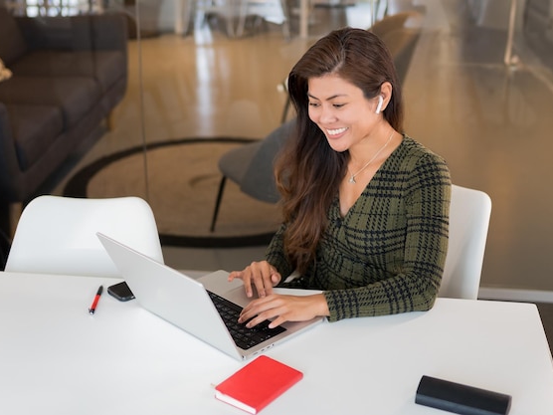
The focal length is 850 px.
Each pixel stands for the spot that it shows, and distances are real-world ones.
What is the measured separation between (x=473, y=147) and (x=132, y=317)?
2.08 meters

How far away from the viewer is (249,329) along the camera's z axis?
6.11ft

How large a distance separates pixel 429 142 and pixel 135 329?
2.05 metres

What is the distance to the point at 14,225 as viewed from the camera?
3836mm

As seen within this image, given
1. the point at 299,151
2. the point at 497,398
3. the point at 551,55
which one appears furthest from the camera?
the point at 551,55

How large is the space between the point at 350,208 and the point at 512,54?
1579mm

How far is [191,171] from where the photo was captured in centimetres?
381

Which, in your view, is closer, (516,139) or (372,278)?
(372,278)

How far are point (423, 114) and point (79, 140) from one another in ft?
5.00

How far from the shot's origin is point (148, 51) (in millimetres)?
3642

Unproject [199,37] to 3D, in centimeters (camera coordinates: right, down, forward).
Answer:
(-33, -72, 361)

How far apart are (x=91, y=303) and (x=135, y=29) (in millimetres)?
1872

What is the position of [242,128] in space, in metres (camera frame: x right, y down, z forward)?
(-0.15, -0.35, 3.75)

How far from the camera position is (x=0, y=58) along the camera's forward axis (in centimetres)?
370

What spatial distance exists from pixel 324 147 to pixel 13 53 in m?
1.96

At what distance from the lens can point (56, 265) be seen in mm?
2411

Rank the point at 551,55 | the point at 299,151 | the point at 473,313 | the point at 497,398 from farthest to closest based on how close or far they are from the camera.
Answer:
1. the point at 551,55
2. the point at 299,151
3. the point at 473,313
4. the point at 497,398

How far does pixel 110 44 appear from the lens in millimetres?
3679

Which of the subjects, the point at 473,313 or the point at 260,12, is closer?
the point at 473,313

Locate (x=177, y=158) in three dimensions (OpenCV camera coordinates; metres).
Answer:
(-0.44, -0.22, 3.81)

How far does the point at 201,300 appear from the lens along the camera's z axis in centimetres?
165

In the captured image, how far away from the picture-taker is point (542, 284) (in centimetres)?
370
